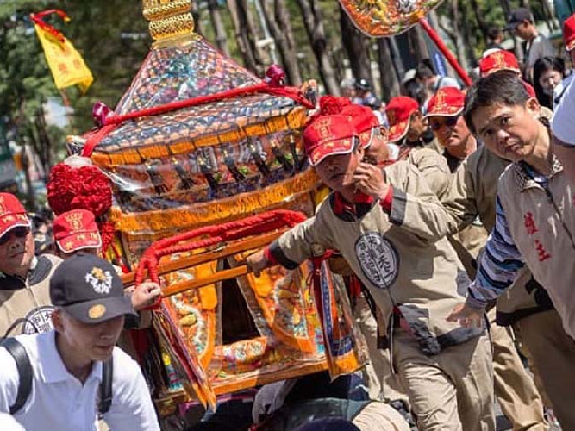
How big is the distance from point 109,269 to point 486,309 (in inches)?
99.3

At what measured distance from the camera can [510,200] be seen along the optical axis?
5.33 m

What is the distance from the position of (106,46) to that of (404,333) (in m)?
32.3

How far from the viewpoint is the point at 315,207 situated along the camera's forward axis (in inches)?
291

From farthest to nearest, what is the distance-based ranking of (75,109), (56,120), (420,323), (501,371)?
(56,120) → (75,109) → (501,371) → (420,323)

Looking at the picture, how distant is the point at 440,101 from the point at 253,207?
1.26m

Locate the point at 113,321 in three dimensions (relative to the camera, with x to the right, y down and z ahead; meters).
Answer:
(-0.52, 0.32, 4.27)

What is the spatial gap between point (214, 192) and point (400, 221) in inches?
59.7

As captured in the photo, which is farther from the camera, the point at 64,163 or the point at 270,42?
the point at 270,42

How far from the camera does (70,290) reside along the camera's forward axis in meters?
4.31

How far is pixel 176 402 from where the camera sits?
7.08 metres

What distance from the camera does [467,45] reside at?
3591cm

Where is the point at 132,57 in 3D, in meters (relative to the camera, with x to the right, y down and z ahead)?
(-4.32, -4.40, 39.69)

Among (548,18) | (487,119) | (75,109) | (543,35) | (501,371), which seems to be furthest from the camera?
(75,109)

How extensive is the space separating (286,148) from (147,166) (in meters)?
0.72

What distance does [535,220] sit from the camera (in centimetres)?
522

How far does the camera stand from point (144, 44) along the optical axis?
39059mm

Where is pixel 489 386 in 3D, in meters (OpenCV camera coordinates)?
(0.94, 0.80, 6.64)

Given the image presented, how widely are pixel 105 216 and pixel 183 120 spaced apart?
0.64 meters

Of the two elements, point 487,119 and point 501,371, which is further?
point 501,371

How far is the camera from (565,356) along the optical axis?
639 centimetres

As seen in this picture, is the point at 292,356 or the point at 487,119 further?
the point at 292,356

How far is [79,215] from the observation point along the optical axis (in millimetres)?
6984
